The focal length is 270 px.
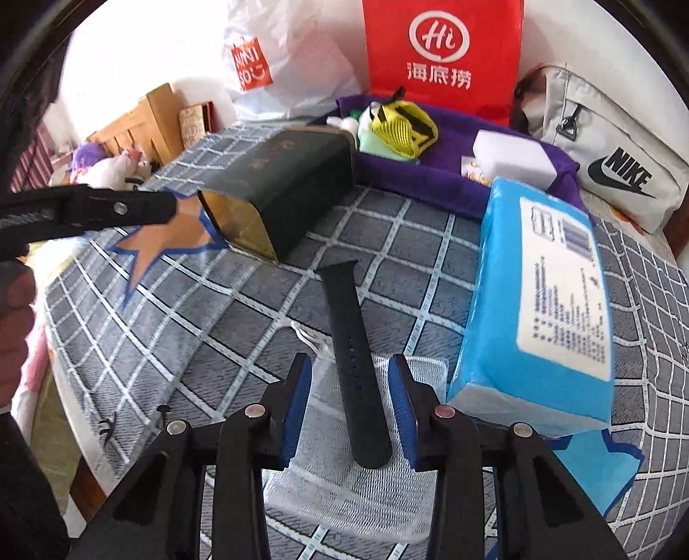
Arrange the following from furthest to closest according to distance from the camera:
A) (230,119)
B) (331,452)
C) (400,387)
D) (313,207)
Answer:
(230,119) → (313,207) → (331,452) → (400,387)

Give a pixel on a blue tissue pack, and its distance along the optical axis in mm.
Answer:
(538, 302), 102 mm

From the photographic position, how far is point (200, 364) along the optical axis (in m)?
0.153

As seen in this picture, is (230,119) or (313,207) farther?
(230,119)

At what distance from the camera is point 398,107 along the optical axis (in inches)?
10.77

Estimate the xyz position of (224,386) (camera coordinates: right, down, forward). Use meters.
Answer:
(-0.079, 0.058, 0.146)

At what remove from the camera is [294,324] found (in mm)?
168

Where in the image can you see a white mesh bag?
(345, 474)

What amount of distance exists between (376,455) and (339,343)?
0.069 metres

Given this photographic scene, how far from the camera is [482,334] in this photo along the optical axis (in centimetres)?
10.0

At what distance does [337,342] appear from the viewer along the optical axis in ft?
0.519

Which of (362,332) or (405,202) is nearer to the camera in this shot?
(362,332)

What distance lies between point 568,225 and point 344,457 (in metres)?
0.199

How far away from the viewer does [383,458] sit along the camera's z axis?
4.61 inches

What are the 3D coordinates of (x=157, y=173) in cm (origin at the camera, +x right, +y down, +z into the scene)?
(-32.3, -20.1, 32.4)

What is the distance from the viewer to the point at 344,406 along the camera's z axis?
136mm

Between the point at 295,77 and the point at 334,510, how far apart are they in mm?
481

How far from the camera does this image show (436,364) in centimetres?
14.6

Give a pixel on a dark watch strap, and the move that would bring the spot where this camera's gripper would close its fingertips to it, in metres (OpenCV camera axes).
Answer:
[349, 328], offset (-0.002, -0.015, 0.034)

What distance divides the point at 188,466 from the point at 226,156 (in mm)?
399

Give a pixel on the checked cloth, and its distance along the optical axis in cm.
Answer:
(241,328), 16.9 cm
